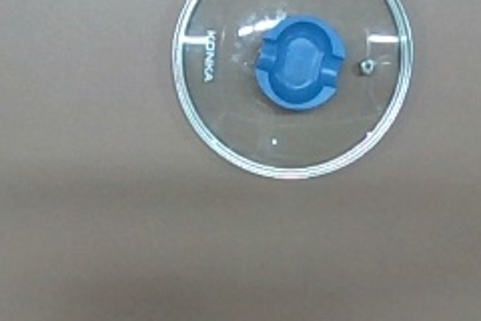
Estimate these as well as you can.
The blue knob measures 52 millimetres across.
